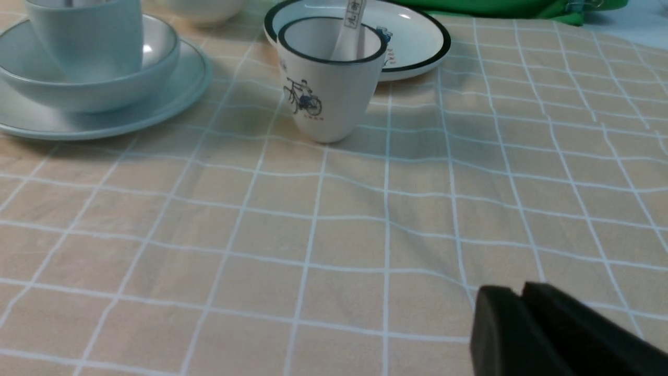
* **depth gap the point at column 251, row 126 vs the point at column 353, row 235 (millimetres):** 78
* **camera range to the point at column 347, row 48 (millimetres):** 365
* **farther-by the point at column 189, row 33 vs the point at column 414, row 197 (millimetres):** 155
